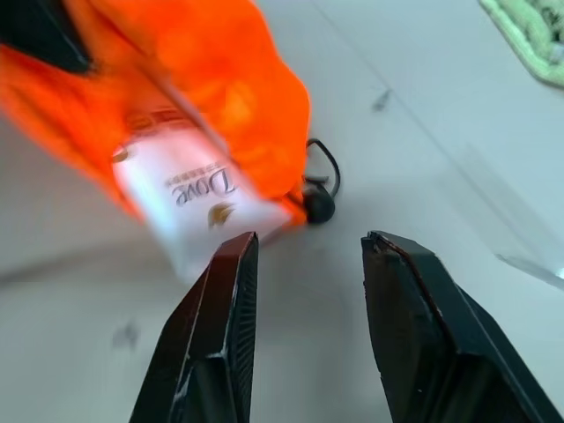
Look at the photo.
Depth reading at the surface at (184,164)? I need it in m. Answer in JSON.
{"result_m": 0.127}
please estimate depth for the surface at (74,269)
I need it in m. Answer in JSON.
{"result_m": 0.128}
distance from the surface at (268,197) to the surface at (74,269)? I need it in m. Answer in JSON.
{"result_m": 0.077}
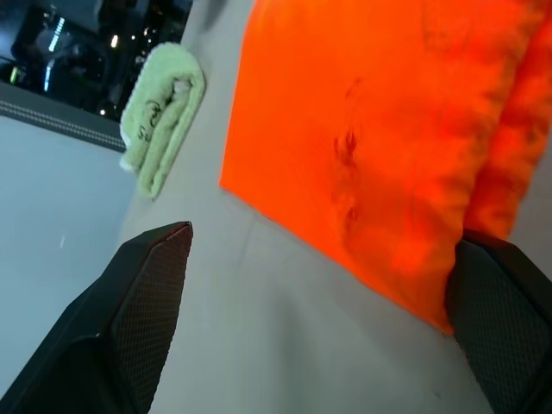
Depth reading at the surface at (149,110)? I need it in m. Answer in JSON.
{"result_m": 0.359}
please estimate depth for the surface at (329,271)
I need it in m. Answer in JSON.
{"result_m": 0.138}
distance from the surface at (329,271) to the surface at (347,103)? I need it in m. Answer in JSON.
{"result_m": 0.065}
